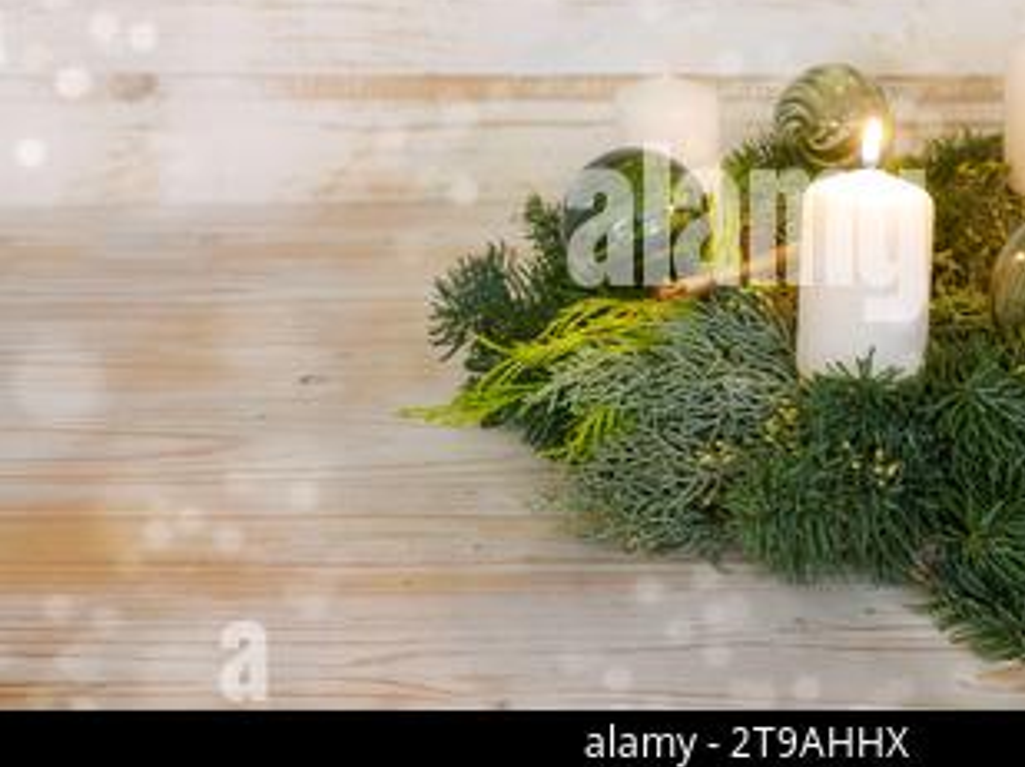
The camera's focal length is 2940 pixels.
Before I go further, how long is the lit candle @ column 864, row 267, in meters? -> approx. 0.108 meters
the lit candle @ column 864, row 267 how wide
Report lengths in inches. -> approx. 2.2 inches
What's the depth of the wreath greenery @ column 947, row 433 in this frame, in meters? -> approx. 1.260 meters
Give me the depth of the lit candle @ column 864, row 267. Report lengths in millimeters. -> approx. 1287 millimeters
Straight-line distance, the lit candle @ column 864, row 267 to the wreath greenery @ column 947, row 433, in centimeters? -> approx. 8.3 centimeters
